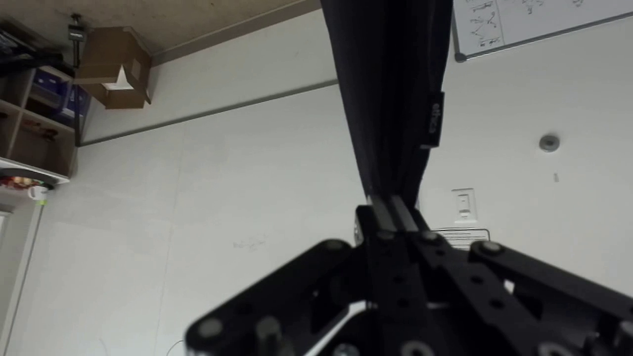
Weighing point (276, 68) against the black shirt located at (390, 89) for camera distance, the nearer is the black shirt located at (390, 89).
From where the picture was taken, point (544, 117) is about 115 centimeters away.
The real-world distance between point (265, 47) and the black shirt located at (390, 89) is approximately 194 centimeters.
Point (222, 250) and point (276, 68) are 94 centimeters apart.
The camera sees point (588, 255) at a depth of 98 centimeters.
